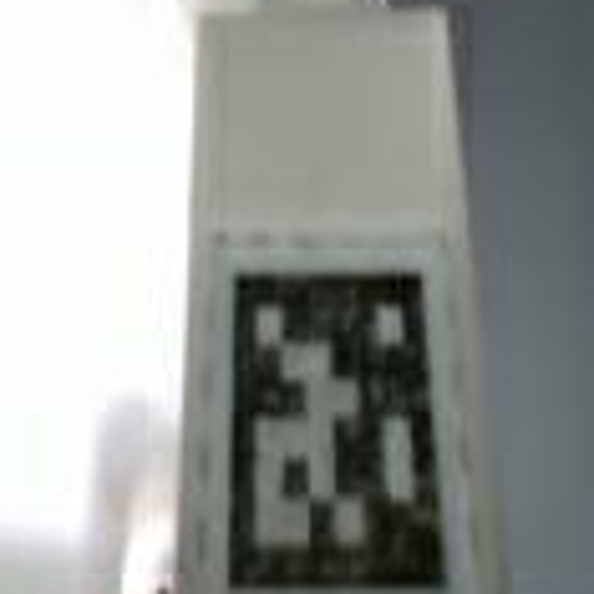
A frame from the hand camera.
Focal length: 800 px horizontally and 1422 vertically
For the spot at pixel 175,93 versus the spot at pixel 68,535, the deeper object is the spot at pixel 68,535.
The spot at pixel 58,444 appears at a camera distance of 269 mm.
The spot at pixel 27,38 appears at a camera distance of 234 mm.
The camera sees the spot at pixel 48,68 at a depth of 237 mm.
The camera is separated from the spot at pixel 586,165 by 266 mm.
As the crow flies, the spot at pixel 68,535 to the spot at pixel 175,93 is 99 mm.
